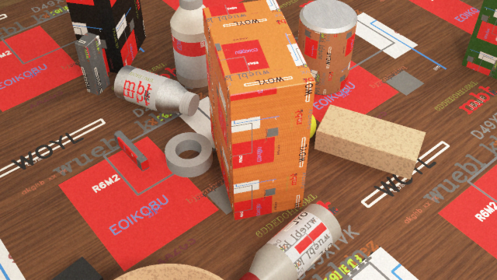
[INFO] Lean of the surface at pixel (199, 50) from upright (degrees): 0
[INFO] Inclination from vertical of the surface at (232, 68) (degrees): 90
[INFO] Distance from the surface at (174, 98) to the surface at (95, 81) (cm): 12
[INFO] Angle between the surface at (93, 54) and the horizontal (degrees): 90
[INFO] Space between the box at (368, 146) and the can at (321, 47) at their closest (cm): 5
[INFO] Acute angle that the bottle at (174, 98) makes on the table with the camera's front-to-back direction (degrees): 64
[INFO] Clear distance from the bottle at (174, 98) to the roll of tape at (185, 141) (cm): 3
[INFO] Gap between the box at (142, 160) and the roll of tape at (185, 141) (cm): 2
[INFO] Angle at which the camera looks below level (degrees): 47
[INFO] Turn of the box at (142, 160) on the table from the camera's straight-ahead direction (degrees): 40
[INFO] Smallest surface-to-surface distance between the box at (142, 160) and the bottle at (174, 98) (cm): 5
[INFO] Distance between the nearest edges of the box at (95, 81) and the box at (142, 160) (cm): 9
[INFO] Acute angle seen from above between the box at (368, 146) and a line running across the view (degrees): 24
